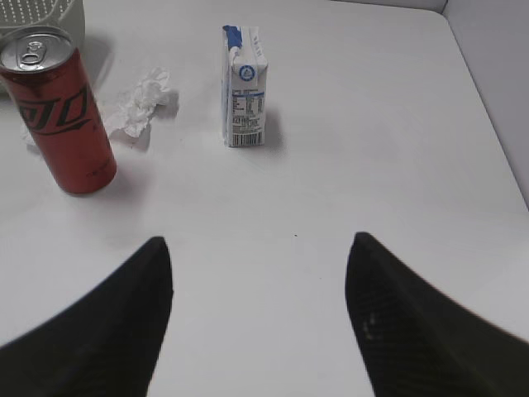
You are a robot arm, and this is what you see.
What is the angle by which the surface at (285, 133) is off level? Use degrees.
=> 0
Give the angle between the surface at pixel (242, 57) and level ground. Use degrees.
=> 6
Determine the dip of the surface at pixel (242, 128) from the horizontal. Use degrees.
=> 88
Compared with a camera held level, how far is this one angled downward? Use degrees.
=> 54
